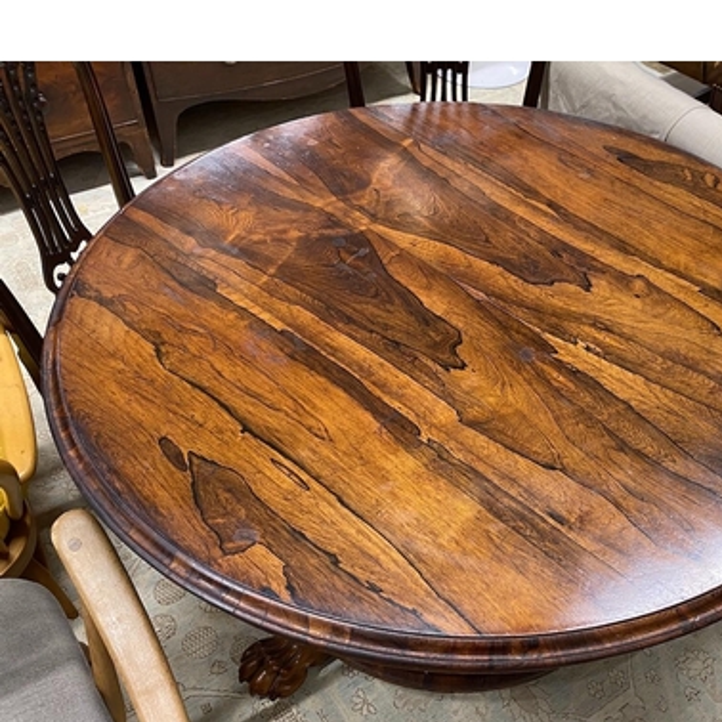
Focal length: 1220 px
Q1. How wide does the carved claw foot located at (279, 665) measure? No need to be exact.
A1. 0.1 metres.

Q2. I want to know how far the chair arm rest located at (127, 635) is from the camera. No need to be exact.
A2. 1.5 metres.

